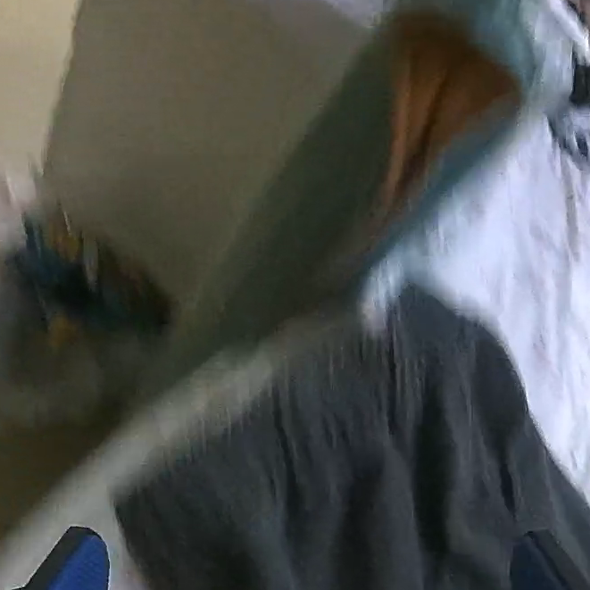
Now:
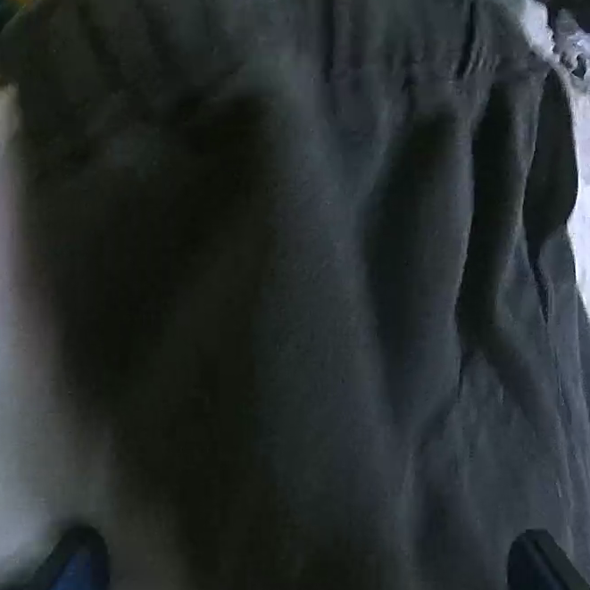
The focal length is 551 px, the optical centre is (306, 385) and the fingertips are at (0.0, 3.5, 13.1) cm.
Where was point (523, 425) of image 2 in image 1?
out of view
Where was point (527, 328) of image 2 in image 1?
[489, 531]
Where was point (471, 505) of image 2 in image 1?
out of view
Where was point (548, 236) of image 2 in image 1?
[510, 437]
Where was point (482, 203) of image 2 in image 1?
[430, 461]
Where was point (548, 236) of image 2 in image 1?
[511, 438]
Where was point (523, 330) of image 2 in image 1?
[484, 537]
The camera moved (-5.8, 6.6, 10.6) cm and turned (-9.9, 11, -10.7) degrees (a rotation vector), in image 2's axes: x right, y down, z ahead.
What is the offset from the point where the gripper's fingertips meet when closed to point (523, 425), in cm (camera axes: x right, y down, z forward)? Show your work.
In image 1: out of view, so can't triangulate
Estimated depth: about 21.6 cm
Right of the camera: about 9.0 cm
Down from the camera: about 1.7 cm
Offset = (right, down, depth) - fingertips = (9.0, 1.7, 21.6) - (0.0, 3.5, 13.1) = (9.0, -1.8, 8.5) cm
Between the fingers? no
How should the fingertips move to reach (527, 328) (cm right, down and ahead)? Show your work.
In image 1: (489, 531)
Lens distortion: noticeable, but triangulation still works here
With the camera's turn undone = (489, 531) rotated by (9.9, -11, 10.7) degrees = (354, 449)
Shift in x = 354 - 527 = -173 px
Pixels from centre = 354 - 306 = 48 px
Depth = (focal length * move right - pixels from centre * move ahead) / shift = (551 * (-5.8) - 48 * 10.6) / (-173) = (-3195.8 - 508.8) / (-173) = -3704.6 / (-173) = 21.4 cm
Right of the camera: about 9.2 cm
Down from the camera: about -2.4 cm
Offset = (right, down, depth) - fingertips = (9.2, -2.4, 21.4) - (0.0, 3.5, 13.1) = (9.2, -5.9, 8.3) cm
Between the fingers? no
